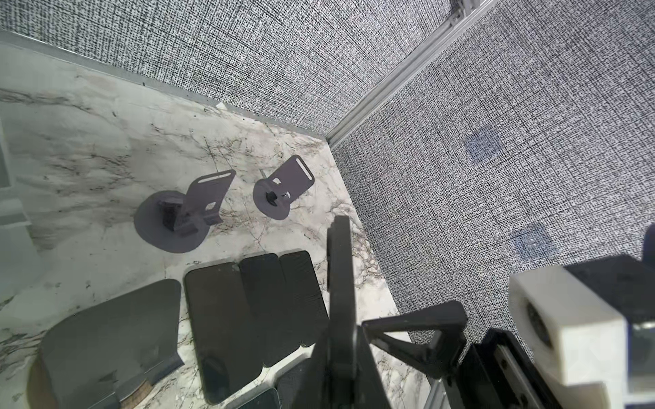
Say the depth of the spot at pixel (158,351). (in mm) roughly 182 millimeters
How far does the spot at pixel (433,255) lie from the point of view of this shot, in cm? roughly 62.4 centimeters
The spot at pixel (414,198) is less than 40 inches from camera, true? yep
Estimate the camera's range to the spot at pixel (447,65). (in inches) roughly 23.1 inches
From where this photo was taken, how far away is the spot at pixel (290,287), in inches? roughly 15.3 inches
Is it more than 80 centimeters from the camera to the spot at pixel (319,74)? nope
